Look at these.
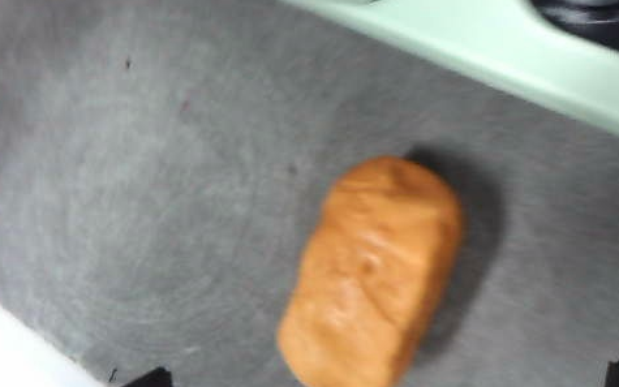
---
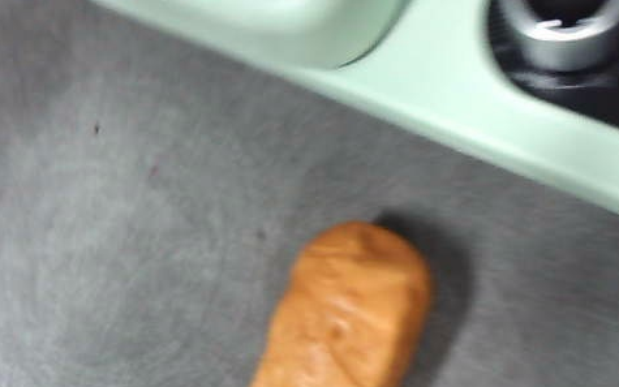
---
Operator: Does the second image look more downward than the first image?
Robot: no
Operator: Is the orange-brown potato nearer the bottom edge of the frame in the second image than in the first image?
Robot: yes
